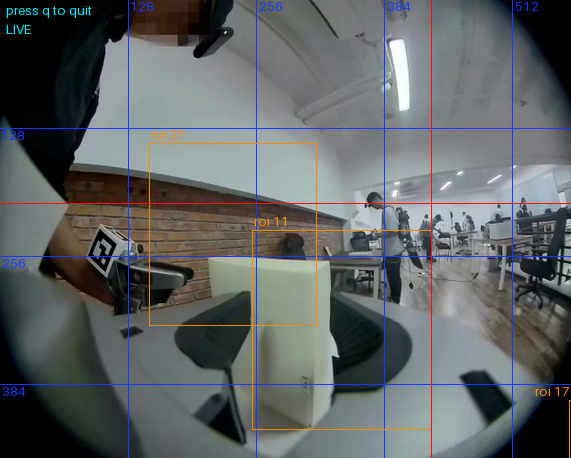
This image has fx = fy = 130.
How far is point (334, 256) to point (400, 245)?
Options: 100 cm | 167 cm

100 cm

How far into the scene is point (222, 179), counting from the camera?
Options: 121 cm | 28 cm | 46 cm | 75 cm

75 cm

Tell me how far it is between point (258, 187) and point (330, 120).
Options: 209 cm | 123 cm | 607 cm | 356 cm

209 cm

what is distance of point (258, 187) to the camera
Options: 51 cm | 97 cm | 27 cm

97 cm

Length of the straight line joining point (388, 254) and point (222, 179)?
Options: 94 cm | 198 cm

198 cm

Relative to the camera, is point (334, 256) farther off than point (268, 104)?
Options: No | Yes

Yes

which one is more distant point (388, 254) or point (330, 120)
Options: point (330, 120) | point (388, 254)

point (330, 120)

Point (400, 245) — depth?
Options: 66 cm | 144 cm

144 cm

